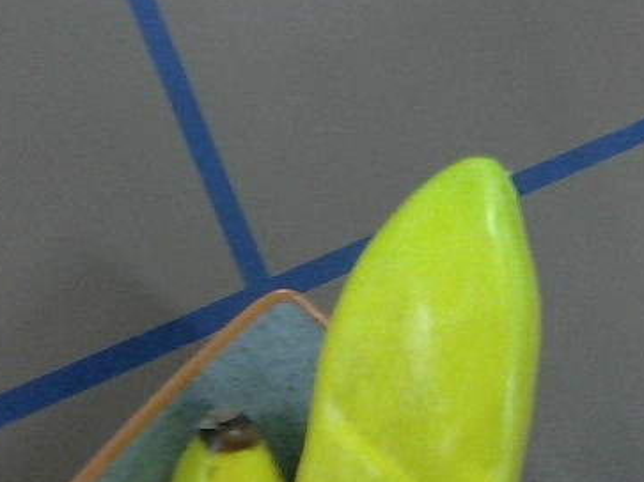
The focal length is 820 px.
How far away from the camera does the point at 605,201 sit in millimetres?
375

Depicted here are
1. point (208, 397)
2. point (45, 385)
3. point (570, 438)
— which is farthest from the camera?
point (570, 438)

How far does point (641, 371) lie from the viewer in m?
0.372

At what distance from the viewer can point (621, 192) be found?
1.244 feet

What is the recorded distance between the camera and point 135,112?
30.5 centimetres

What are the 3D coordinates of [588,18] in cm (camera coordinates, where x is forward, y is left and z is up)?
(38.3, -12.5, 10.5)

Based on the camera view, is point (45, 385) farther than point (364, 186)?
No

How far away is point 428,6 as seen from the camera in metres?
0.353

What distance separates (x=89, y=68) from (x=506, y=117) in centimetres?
17.8

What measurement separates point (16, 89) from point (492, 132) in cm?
19.6

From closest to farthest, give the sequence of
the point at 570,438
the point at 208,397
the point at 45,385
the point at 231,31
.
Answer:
1. the point at 208,397
2. the point at 45,385
3. the point at 231,31
4. the point at 570,438

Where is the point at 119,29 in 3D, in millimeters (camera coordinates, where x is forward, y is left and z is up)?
(305, 76, 80)

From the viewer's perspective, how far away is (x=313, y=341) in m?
0.254

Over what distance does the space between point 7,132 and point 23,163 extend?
0.041 feet

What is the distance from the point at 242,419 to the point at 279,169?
11.6 centimetres

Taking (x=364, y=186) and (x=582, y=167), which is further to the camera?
(x=582, y=167)

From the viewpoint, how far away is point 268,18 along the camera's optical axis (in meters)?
0.327

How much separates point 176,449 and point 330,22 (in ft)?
0.605

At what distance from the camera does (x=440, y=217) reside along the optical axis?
5.82 inches

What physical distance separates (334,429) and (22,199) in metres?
0.186

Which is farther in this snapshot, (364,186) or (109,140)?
(364,186)

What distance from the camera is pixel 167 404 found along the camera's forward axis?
23.9 cm

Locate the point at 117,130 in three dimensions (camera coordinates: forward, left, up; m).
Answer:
(0.302, 0.075, 0.041)
